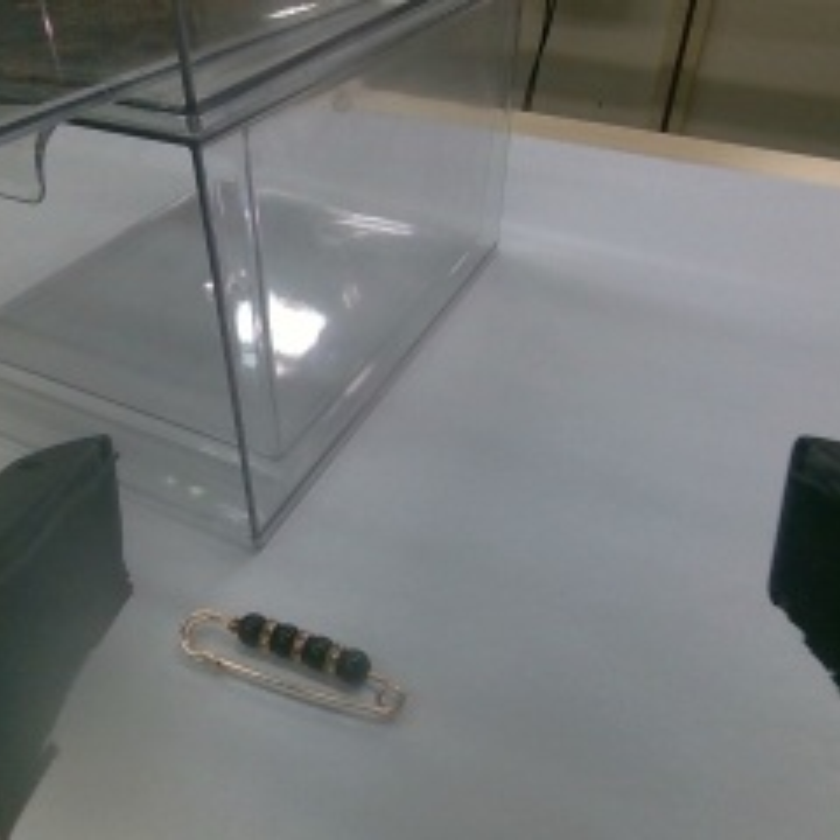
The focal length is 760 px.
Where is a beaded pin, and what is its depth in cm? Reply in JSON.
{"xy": [267, 635], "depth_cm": 17.7}
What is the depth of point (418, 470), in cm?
22.3
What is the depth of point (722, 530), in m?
0.204
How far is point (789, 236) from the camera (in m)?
0.334
